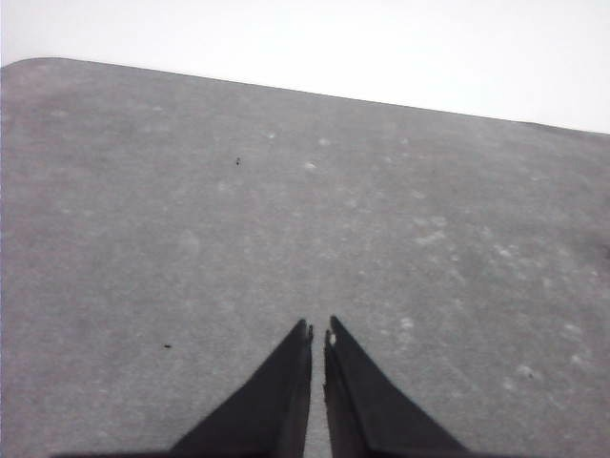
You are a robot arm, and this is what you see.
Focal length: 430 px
Input: depth of pixel (316, 336)
[centimeters]
Output: 27.4 centimetres
Input: So how far away from us is pixel (123, 229) in this picture in centimeters?
Output: 33.5 centimetres
Input: Estimate the distance from the camera to pixel (84, 328). [centimeters]
Output: 25.3 centimetres
Input: What is the distance between pixel (316, 336) and pixel (123, 229), measured point to point in centimeters?
Output: 17.4 centimetres
Input: Distance of pixel (410, 166) from the lens in centimeters?
Output: 51.6 centimetres
Input: Which is more close to camera, pixel (84, 186) or pixel (551, 92)?
Output: Pixel (84, 186)
